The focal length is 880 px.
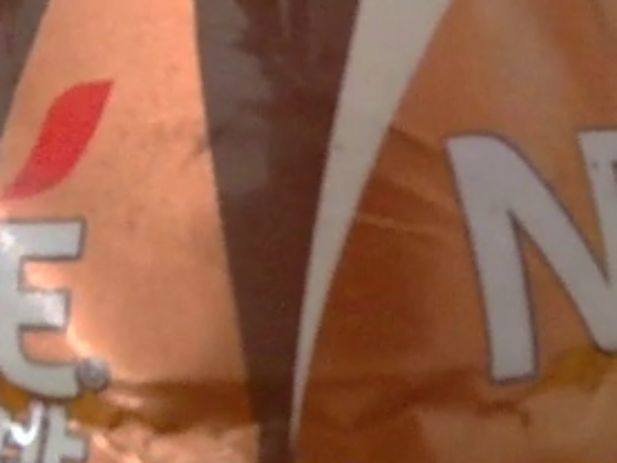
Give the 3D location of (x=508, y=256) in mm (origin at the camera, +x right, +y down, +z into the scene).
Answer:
(13, 1, 57)

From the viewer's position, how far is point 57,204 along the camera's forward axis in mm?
57

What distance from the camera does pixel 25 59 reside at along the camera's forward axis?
0.193 ft

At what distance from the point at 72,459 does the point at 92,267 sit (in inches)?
0.46

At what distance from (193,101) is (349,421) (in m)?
0.022

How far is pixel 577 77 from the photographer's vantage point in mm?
60

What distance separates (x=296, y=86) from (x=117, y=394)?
0.071 ft

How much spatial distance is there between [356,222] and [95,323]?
0.68 inches

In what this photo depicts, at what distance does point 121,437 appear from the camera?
0.055 metres

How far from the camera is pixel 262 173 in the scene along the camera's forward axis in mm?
54

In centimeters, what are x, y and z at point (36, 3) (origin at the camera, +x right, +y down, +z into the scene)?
(-1.9, -1.6, 5.9)

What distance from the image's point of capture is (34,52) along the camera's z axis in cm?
5.8

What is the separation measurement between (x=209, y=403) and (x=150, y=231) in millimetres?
11

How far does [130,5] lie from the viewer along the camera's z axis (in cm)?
5.6

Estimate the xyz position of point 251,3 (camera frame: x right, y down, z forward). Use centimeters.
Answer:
(-0.4, -1.4, 5.4)

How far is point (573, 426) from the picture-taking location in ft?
0.190

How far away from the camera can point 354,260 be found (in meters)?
0.054
